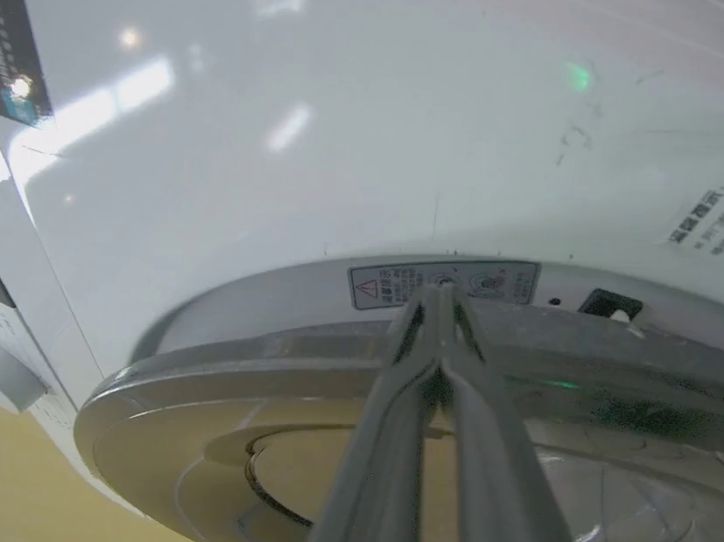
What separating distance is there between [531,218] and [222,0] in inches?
4.02

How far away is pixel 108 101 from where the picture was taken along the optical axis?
0.14 meters

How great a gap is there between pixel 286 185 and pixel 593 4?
0.336ft

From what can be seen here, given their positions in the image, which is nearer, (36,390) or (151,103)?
(151,103)

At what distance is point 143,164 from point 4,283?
145mm

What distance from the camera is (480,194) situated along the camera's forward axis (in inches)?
5.08

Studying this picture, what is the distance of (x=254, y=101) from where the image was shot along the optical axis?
0.417 ft

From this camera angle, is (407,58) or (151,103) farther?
(151,103)

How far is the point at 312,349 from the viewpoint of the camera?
14.6 cm

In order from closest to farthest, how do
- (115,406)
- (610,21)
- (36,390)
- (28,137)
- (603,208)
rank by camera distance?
(610,21), (603,208), (28,137), (115,406), (36,390)

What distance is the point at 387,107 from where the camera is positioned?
0.12 metres

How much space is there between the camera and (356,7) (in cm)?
10.3

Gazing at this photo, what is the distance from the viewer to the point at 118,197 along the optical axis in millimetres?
168

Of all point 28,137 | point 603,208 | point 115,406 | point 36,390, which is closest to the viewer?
point 603,208

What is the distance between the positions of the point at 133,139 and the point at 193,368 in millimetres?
79

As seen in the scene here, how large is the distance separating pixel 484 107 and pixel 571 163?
30mm

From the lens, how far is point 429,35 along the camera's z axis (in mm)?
103

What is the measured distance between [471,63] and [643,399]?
0.10 meters

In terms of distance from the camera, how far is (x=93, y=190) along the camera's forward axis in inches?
6.63

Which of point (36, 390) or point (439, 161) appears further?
point (36, 390)

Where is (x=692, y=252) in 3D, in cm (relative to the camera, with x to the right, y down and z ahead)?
(10.6, -0.6, 12.3)

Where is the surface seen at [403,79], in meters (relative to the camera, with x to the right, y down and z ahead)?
(0.011, -0.050, 0.112)

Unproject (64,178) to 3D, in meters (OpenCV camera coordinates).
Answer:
(-0.105, -0.033, 0.169)
